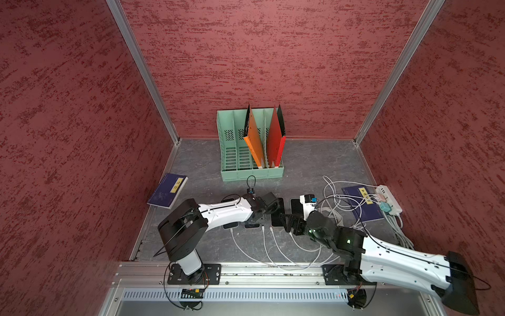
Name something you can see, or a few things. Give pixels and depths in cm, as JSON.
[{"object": "orange folder", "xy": [251, 136], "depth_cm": 85.8}, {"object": "aluminium front rail", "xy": [300, 274], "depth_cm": 76.8}, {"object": "white power strip", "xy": [396, 209], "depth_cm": 90.1}, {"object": "green plastic file organizer", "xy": [237, 162], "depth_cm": 111.3}]
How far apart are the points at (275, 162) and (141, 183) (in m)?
0.659
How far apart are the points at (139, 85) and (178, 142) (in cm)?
43.2
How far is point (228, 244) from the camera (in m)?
0.830
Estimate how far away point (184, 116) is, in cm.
113.8
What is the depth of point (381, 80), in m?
0.965
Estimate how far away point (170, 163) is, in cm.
116.5
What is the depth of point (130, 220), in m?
0.842
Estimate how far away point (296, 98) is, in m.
1.038
